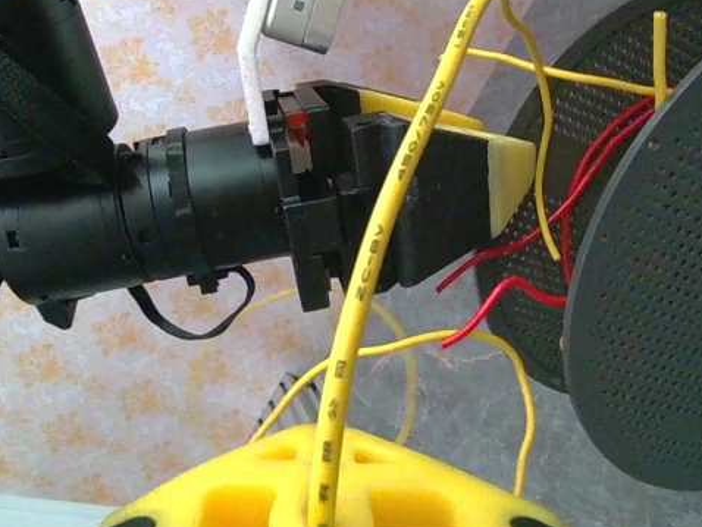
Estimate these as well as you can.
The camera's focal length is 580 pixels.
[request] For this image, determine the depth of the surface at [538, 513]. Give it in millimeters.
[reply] approximately 67 mm
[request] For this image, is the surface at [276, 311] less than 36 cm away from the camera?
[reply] no
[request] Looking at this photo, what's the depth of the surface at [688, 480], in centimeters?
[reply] approximately 22.9 cm
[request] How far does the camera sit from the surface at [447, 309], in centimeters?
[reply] approximately 53.8 cm
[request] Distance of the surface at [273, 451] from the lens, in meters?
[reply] approximately 0.081 m
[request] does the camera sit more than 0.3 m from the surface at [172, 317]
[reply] yes
